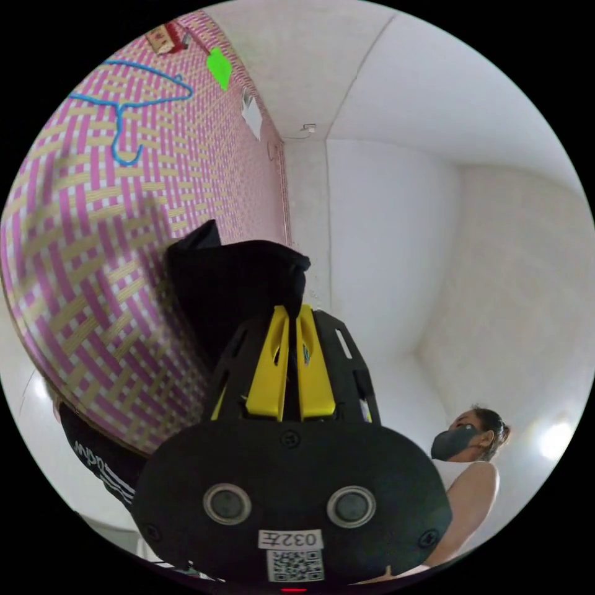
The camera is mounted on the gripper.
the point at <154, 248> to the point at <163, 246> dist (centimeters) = 2
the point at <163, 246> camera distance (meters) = 0.23
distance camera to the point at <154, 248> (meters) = 0.21
